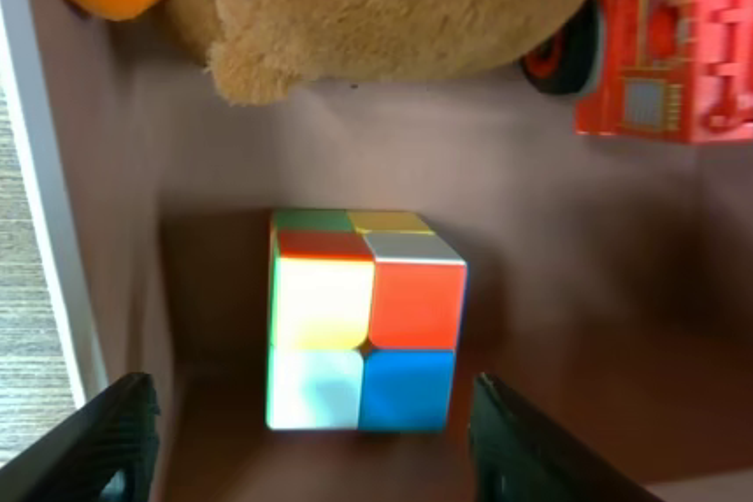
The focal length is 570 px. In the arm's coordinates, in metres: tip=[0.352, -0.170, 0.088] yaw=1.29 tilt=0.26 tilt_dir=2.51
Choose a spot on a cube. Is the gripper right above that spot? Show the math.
Cube: pixel (369, 274)
Spot straight below the gripper: (295, 290)
Offset right in the picture ≈ 0.019 m
Offset up in the picture ≈ 0.004 m
Picture right, in the arm's axes = (cos(yaw), sin(yaw)) = (cos(1.29), sin(1.29)) = (0.277, 0.961)
Picture up, in the arm's axes = (-sin(yaw), cos(yaw)) = (-0.961, 0.277)
Move = offset right * picture right + offset up * picture up = 0.019 * (0.277, 0.961) + 0.004 * (-0.961, 0.277) = (0.001, 0.019) m
New position = tip + move = (0.352, -0.170) + (0.001, 0.019) = (0.353, -0.151) m
Distance to move = sqrt(0.001^2 + 0.019^2) = 0.019 m
Lined up (within 0.02 m)? 0.019 < 0.02, so yes
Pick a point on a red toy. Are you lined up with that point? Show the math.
Red toy: pixel (715, 48)
Spot straight below the gripper: (295, 290)
Offset right in the picture ≈ 0.090 m
Offset up in the picture ≈ 0.060 m
Picture right, in the arm's axes = (cos(yaw), sin(yaw)) = (cos(1.29), sin(1.29)) = (0.277, 0.961)
Picture up, in the arm's axes = (-sin(yaw), cos(yaw)) = (-0.961, 0.277)
Move = offset right * picture right + offset up * picture up = 0.090 * (0.277, 0.961) + 0.060 * (-0.961, 0.277) = (-0.033, 0.103) m
New position = tip + move = (0.352, -0.170) + (-0.033, 0.103) = (0.319, -0.067) m
Distance to move = sqrt((-0.033)^2 + 0.103^2) = 0.108 m
Lined up (within 0.02 m)? 0.108 >= 0.02, so no
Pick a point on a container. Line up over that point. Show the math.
Container: pixel (673, 311)
Spot straight below the gripper: (295, 290)
Offset right in the picture ≈ 0.144 m
Offset up in the picture ≈ -0.031 m
Picture right, in the arm's axes = (cos(yaw), sin(yaw)) = (cos(1.29), sin(1.29)) = (0.277, 0.961)
Picture up, in the arm's axes = (-sin(yaw), cos(yaw)) = (-0.961, 0.277)
Move = offset right * picture right + offset up * picture up = 0.144 * (0.277, 0.961) + (-0.031) * (-0.961, 0.277) = (0.070, 0.130) m
New position = tip + move = (0.352, -0.170) + (0.070, 0.130) = (0.422, -0.040) m
Distance to move = sqrt(0.070^2 + 0.130^2) = 0.148 m
Lined up already (within 0.02 m)? 0.148 >= 0.02, so no
